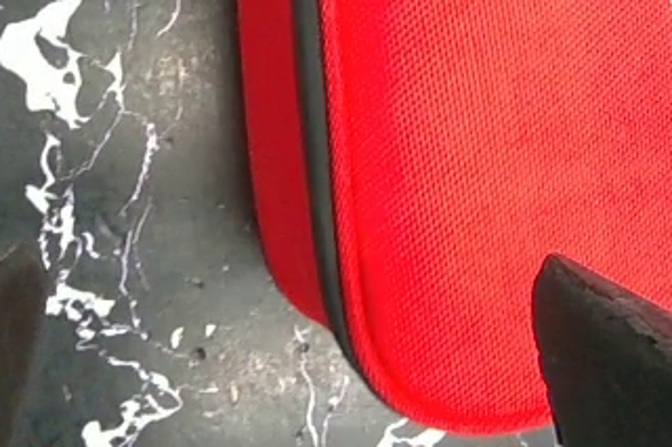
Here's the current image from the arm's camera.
Right now, the medicine kit at column 540, row 74 is nine centimetres from the gripper tips.
